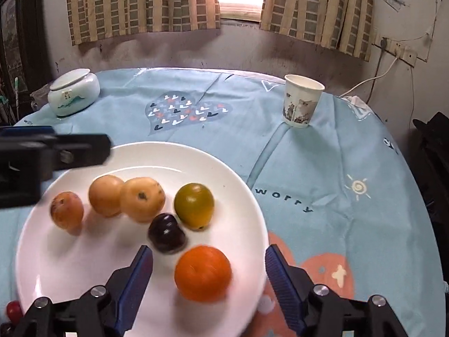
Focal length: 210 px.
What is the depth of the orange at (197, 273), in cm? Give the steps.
Real size: about 4.4 cm
Opposite edges: (174, 269), (232, 279)
Size in pixels = sqrt((232 - 174)^2 + (279 - 269)^2) = 59 px
Depth = focal length * real size / size in pixels = 210 * 4.4 / 59 = 15.7 cm
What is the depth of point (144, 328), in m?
0.145
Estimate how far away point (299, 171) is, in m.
0.264
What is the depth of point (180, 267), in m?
0.154
